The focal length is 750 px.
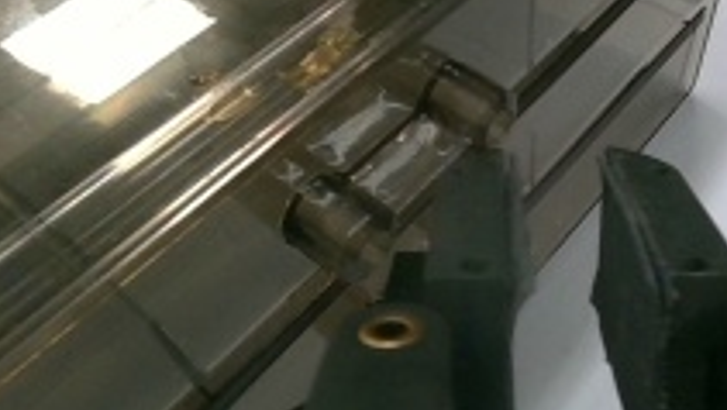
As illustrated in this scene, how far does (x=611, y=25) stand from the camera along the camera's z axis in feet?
0.471

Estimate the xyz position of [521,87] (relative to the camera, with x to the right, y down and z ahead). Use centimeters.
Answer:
(2.8, -2.1, 12.8)

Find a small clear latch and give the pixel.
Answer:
(380,167)

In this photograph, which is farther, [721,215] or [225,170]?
[721,215]

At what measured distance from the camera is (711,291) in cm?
7.2

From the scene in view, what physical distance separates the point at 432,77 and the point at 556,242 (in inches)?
3.54

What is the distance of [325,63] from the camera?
0.092 metres

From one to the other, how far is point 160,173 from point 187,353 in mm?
20

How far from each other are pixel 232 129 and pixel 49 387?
0.033 metres

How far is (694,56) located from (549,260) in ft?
0.233

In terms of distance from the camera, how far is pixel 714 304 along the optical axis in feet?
0.235

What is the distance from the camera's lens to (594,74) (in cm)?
14.9

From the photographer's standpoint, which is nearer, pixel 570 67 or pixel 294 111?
pixel 294 111

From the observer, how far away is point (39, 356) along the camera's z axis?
81 mm

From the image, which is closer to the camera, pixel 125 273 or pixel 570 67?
pixel 125 273

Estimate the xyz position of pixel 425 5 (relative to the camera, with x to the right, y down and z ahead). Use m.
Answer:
(0.008, -0.026, 0.097)

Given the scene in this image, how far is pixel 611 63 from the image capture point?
0.504ft

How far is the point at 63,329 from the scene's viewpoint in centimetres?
8.3
